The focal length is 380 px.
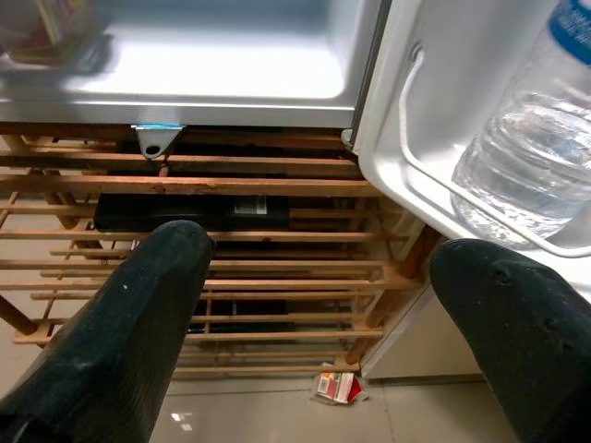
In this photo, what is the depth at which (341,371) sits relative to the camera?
810mm

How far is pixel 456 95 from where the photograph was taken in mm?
203

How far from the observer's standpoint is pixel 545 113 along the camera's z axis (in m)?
0.155

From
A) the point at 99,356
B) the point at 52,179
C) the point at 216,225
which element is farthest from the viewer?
the point at 216,225

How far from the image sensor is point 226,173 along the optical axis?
330mm

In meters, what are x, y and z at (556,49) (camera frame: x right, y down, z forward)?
(0.104, -0.068, 0.150)

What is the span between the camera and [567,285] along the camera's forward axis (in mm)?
69

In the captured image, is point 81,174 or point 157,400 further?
point 81,174

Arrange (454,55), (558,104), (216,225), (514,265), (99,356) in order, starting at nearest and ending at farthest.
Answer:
(99,356), (514,265), (558,104), (454,55), (216,225)

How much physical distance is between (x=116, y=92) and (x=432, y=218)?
275 millimetres

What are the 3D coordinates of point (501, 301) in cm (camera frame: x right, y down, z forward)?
(4.1, 1.6, 7.4)

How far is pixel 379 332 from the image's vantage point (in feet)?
2.113

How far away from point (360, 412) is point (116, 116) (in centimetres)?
77.3

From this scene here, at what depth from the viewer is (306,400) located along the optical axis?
0.829 metres

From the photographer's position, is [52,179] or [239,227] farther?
[239,227]

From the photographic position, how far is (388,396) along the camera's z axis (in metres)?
0.838

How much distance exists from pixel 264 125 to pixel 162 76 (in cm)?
10.1

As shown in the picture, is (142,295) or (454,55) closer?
(142,295)

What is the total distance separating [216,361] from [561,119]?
839 mm

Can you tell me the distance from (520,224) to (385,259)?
1.077 feet

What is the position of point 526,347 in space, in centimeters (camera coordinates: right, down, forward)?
(4.2, 2.3, 6.7)

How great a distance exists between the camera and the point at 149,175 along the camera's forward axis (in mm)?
325

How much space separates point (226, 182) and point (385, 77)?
0.555 ft
